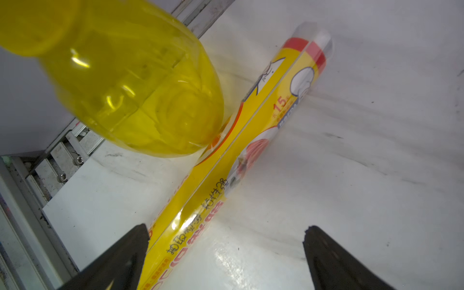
Sideways and up-down adjustment to point the claw at the yellow-labelled plastic wrap roll at column 295, row 68?
Answer: Right 52 mm, up 80 mm.
What is the remaining forward travel for the fingers to reach the yellow-labelled plastic wrap roll at column 295, row 68?
Answer: 76 mm.
